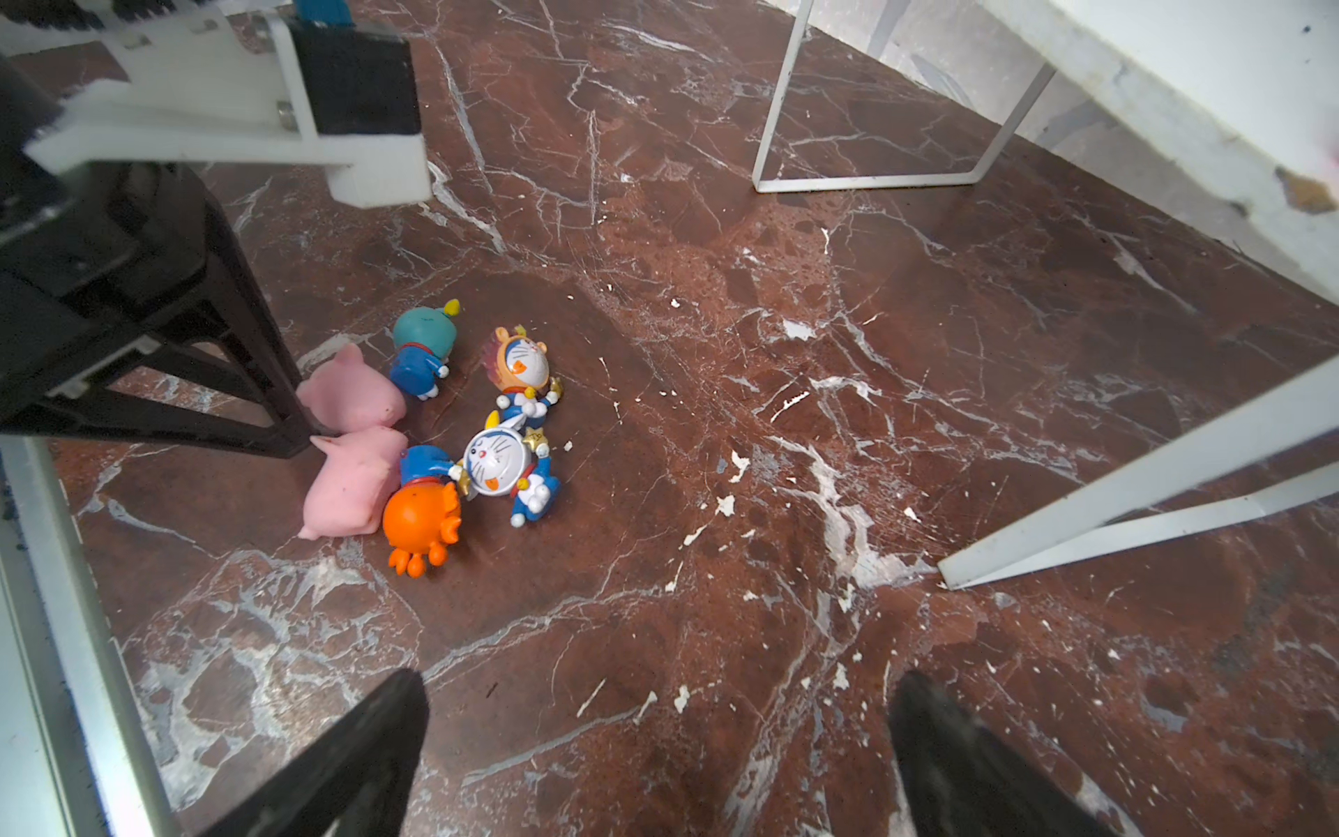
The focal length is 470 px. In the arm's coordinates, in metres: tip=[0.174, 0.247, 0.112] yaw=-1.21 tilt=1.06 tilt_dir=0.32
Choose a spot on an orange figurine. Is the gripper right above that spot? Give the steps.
Orange figurine: pixel (420, 521)
Where the gripper would land: (627, 725)
Offset right in the picture ≈ -0.084 m
Offset up in the picture ≈ 0.064 m
Picture right, in the arm's axes = (cos(yaw), sin(yaw)) = (cos(-1.21), sin(-1.21)) = (0.353, -0.936)
Picture up, in the arm's axes = (-sin(yaw), cos(yaw)) = (0.936, 0.353)
Move = offset right * picture right + offset up * picture up = -0.084 * (0.353, -0.936) + 0.064 * (0.936, 0.353) = (0.030, 0.101) m
New position = tip + move = (0.174, 0.247) + (0.030, 0.101) = (0.204, 0.348) m
Distance to move = sqrt(0.030^2 + 0.101^2) = 0.105 m
Lined up (within 0.02 m)? 0.105 >= 0.02, so no
